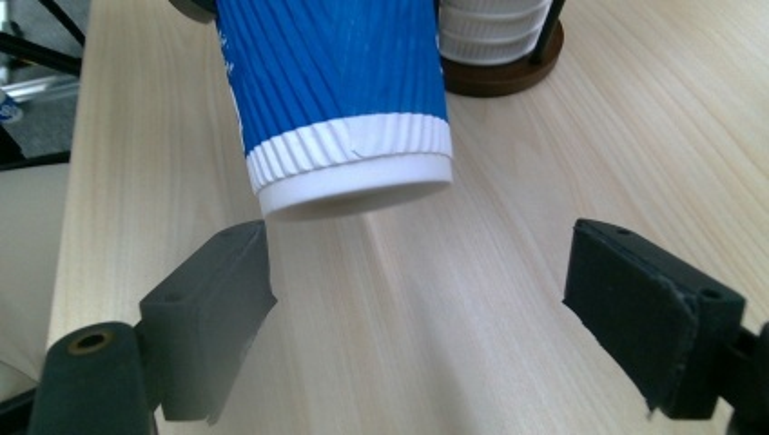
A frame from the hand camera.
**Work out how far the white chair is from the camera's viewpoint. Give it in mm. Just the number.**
308

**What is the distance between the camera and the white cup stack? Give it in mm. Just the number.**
222

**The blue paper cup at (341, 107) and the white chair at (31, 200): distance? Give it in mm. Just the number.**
344

